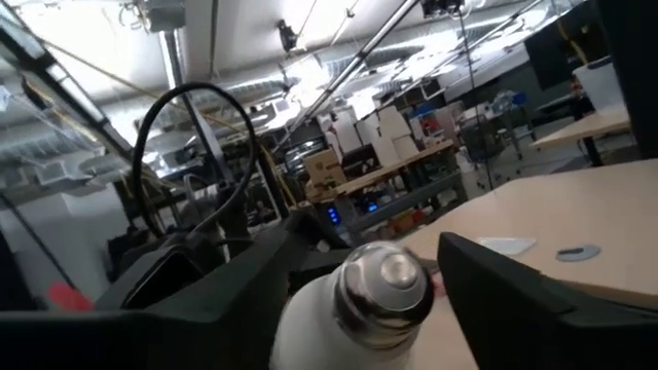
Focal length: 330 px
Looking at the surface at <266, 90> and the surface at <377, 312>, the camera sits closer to the surface at <377, 312>.
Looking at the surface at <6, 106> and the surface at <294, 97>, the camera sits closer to the surface at <6, 106>.
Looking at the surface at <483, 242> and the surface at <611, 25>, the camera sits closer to the surface at <483, 242>.
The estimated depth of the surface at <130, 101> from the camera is 3.93 meters.
